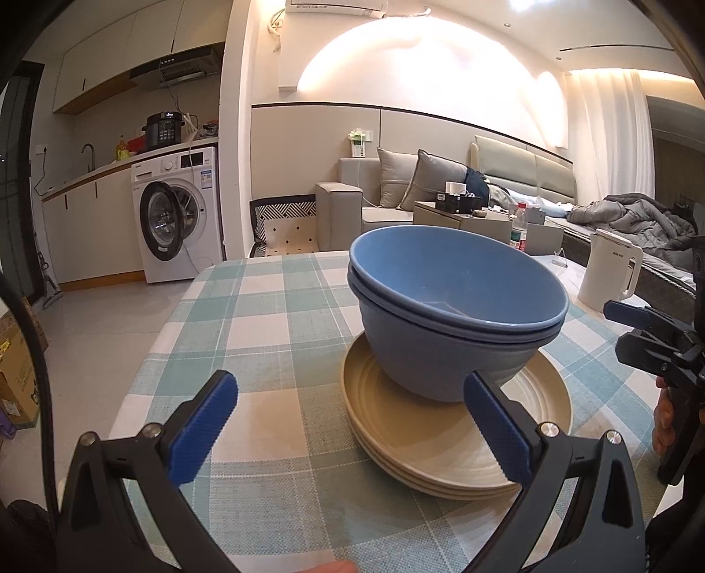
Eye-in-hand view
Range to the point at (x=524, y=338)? Approx. 0.11 metres
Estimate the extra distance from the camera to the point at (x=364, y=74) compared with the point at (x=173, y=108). Approx. 0.28 metres
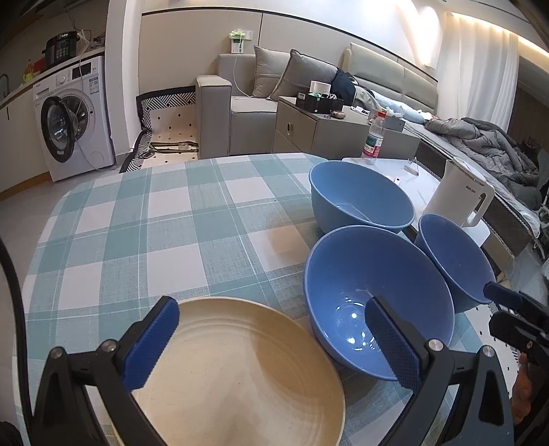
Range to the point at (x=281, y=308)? Approx. 0.24 metres
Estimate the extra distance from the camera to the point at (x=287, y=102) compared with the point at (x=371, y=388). Approx. 0.79 metres
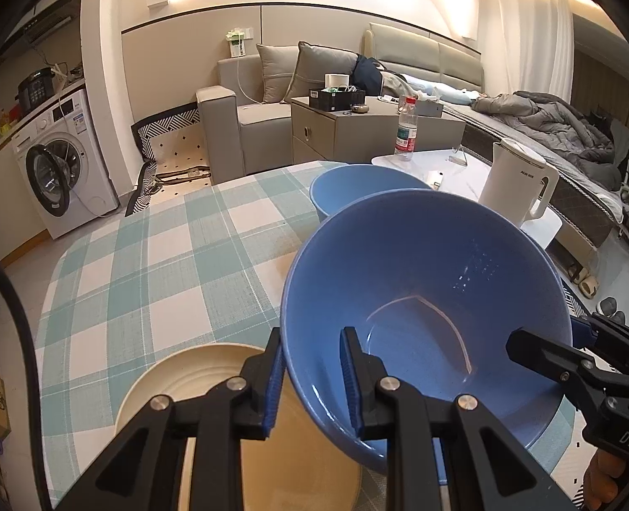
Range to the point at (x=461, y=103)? Approx. 1.77 metres
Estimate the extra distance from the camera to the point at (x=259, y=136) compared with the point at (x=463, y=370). Approx. 1.10 metres
